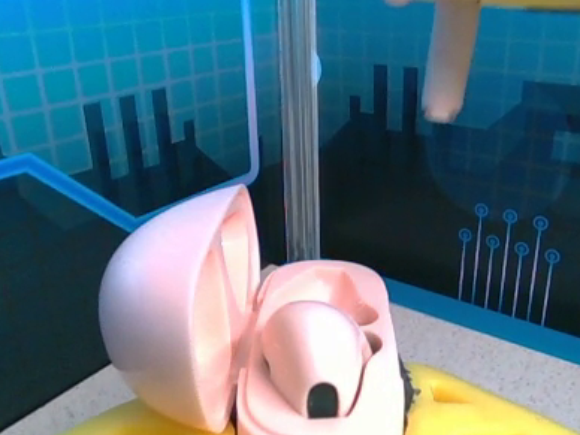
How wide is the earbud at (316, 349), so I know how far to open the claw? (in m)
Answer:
About 0.013 metres, judging by the image.
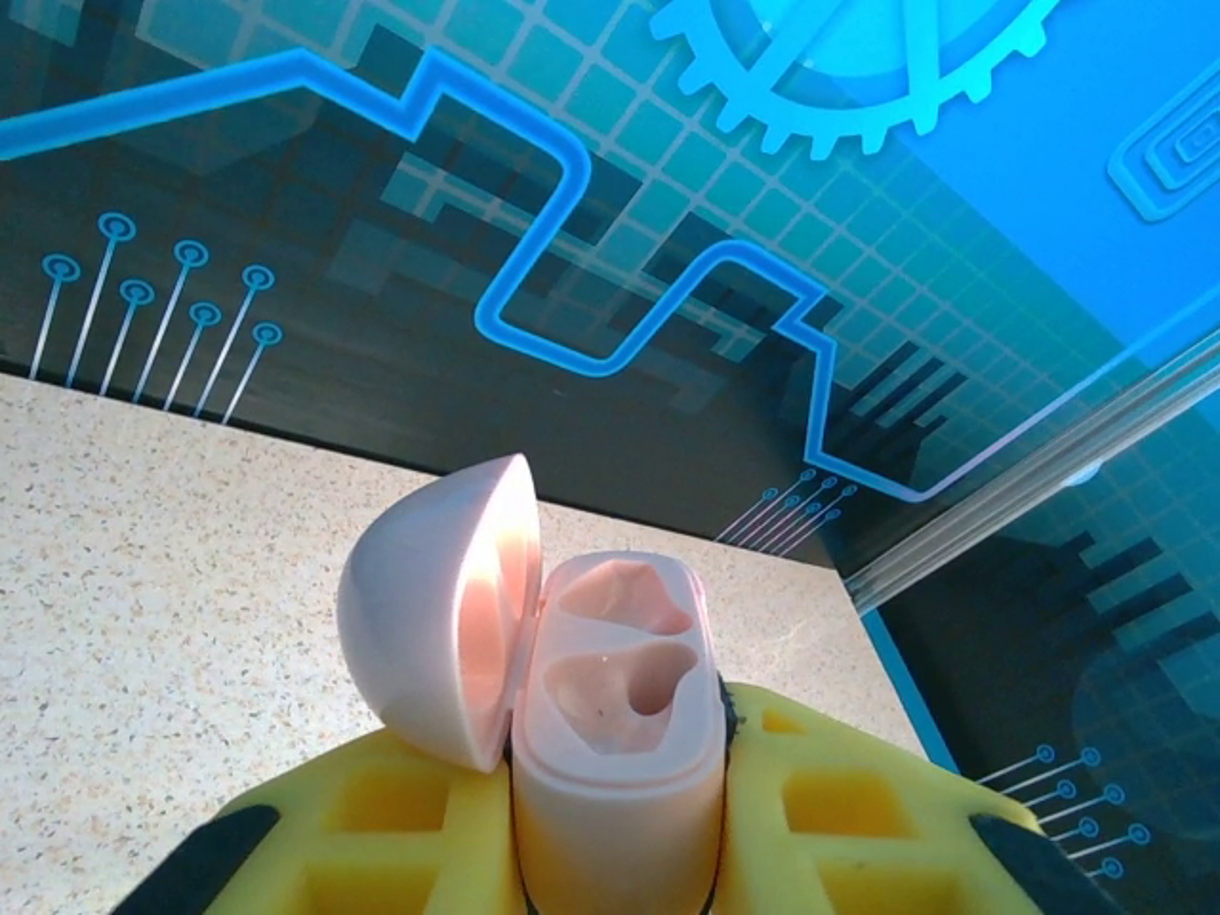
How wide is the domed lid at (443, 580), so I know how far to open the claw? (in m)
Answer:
About 0.019 metres, judging by the image.
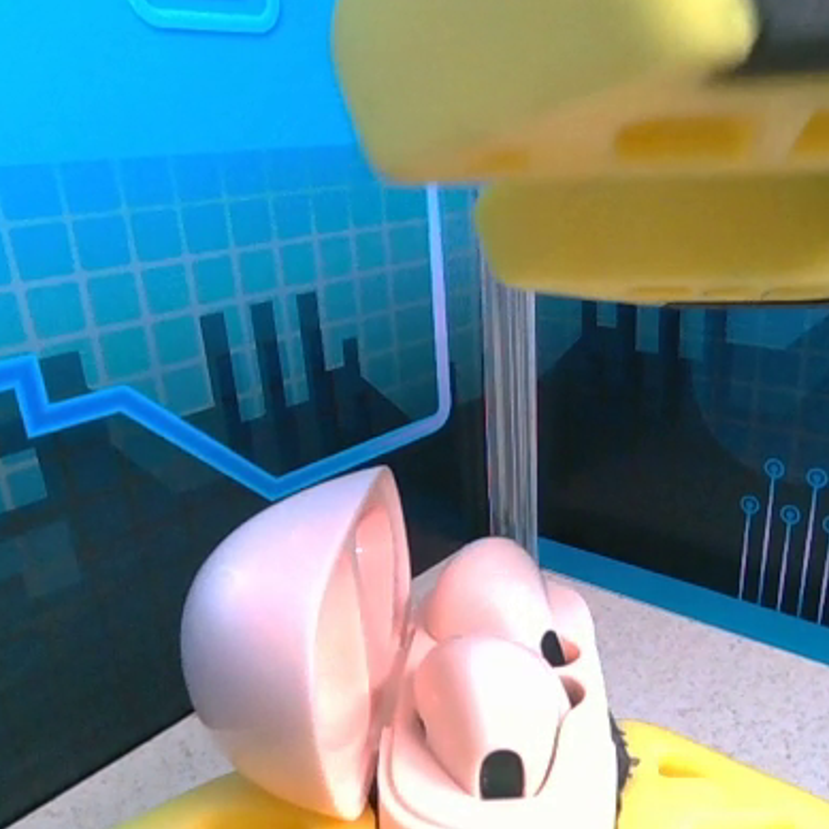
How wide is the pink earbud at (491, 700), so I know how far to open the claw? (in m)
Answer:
About 0.012 metres, judging by the image.
